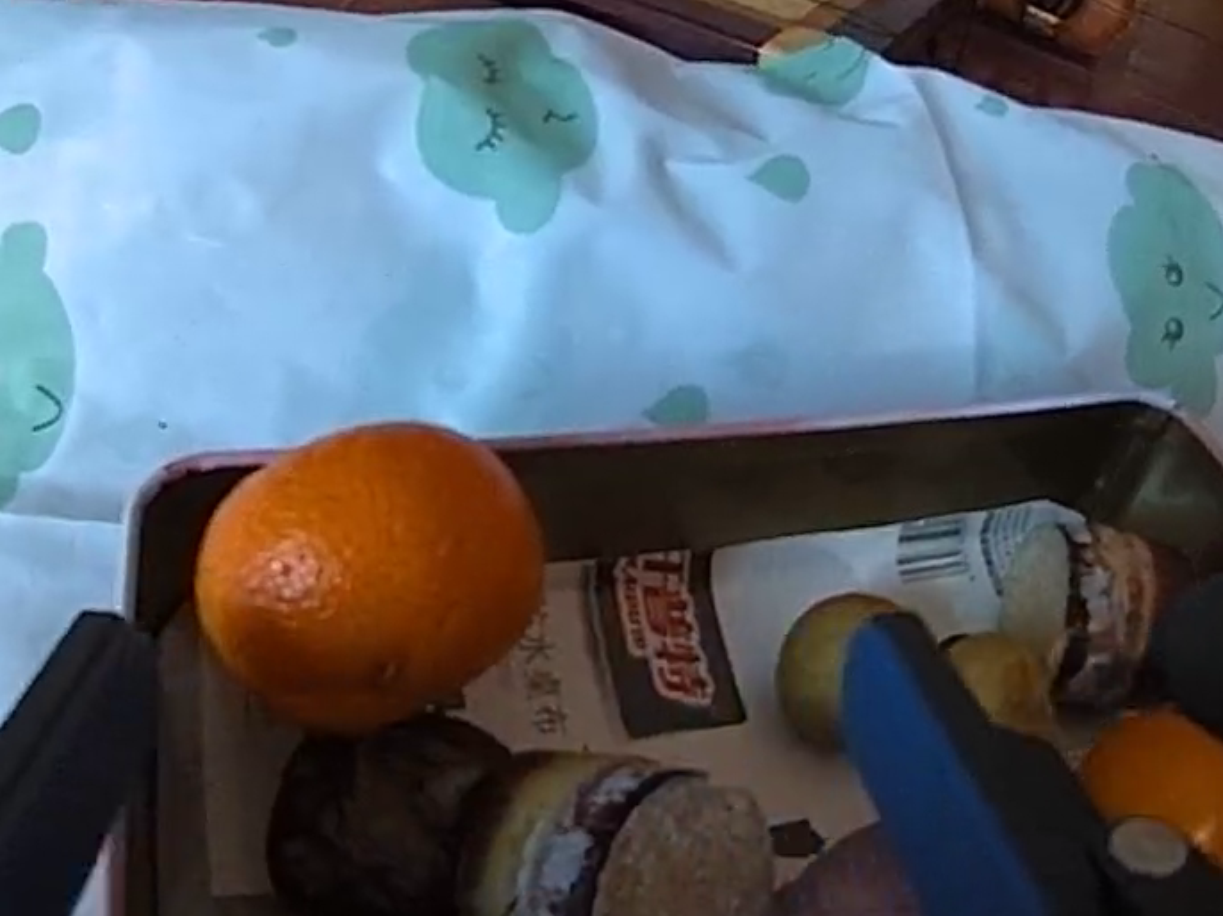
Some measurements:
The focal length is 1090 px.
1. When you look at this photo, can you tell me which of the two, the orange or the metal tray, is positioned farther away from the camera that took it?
metal tray
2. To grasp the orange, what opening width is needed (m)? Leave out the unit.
0.046
